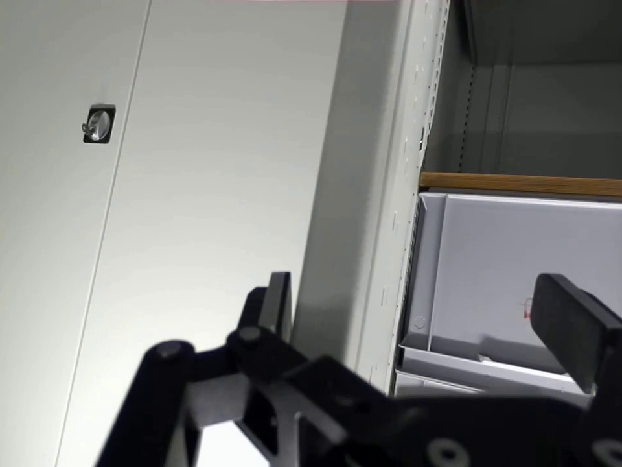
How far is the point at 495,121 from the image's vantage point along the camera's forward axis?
130.4 centimetres

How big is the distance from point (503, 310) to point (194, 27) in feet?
2.817

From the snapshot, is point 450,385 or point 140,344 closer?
point 450,385

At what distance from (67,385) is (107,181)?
1.513ft

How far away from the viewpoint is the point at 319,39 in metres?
0.859

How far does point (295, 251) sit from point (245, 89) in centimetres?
35.7

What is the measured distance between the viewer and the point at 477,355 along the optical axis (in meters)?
0.672

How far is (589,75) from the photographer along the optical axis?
1.235 m

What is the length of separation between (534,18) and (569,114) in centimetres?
30.2

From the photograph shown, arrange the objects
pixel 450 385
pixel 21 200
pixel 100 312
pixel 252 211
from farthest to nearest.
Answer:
1. pixel 21 200
2. pixel 100 312
3. pixel 252 211
4. pixel 450 385

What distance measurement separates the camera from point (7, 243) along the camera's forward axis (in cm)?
114.0

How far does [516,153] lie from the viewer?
1271 millimetres

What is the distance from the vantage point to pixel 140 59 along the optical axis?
1045 mm

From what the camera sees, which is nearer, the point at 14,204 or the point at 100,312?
the point at 100,312

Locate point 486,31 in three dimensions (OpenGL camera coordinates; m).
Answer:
(0.468, 0.537, -1.166)

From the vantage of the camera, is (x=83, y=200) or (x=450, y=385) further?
(x=83, y=200)

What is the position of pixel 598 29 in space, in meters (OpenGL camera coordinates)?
(0.721, 0.511, -1.093)

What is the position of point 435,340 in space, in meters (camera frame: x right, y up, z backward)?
(0.197, -0.170, -0.698)

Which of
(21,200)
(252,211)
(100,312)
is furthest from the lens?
(21,200)

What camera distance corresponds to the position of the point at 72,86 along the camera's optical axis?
3.701 feet

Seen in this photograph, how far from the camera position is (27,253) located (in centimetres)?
110.6

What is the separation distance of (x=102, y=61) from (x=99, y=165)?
265mm

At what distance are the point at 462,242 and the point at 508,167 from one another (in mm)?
691
